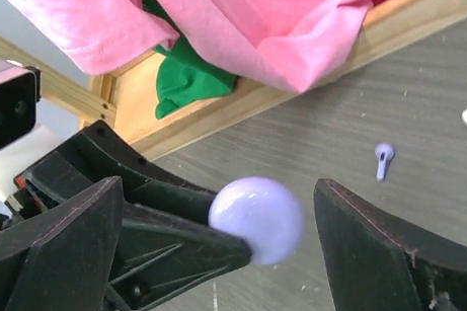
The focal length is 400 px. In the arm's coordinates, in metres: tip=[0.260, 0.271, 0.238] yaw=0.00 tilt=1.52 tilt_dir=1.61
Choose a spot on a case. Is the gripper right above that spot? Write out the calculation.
Case: at (256, 218)
Going straight down, the gripper lands at: (402, 306)
Offset right in the image ≈ -0.016 m
Offset up in the image ≈ 0.012 m
Image right, in the arm's axes = (cos(yaw), sin(yaw)) = (cos(0.00), sin(0.00)) = (1.000, 0.000)
Image up, in the arm's axes = (-sin(yaw), cos(yaw)) = (0.000, 1.000)
Move = offset right * image right + offset up * image up = -0.016 * (1.000, 0.000) + 0.012 * (0.000, 1.000) = (-0.016, 0.012) m
Goal = tip + move = (0.260, 0.271) + (-0.016, 0.012) = (0.244, 0.283) m
Distance to move = sqrt((-0.016)^2 + 0.012^2) = 0.02000 m
Lined up (within 0.02 m)? 0.02000 >= 0.02, so no
